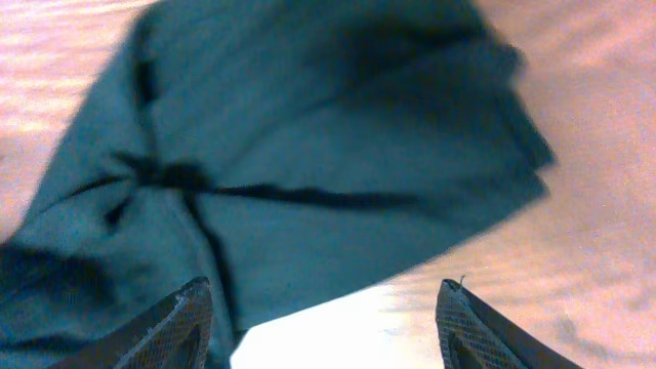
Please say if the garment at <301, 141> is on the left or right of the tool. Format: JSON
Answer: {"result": "left"}
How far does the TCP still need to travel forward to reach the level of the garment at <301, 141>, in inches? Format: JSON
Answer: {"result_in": 6.2}
